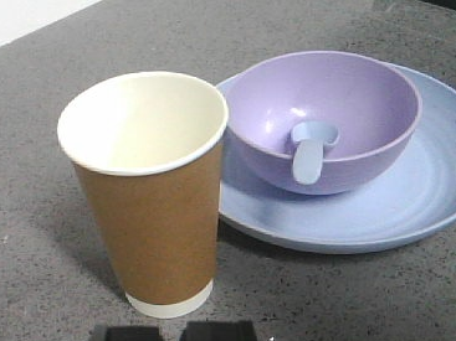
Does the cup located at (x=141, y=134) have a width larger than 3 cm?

Yep.

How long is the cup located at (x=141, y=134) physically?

14.0 cm.

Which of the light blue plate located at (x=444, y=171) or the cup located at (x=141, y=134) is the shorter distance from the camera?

The cup.

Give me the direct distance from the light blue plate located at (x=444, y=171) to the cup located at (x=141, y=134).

22.5 cm.

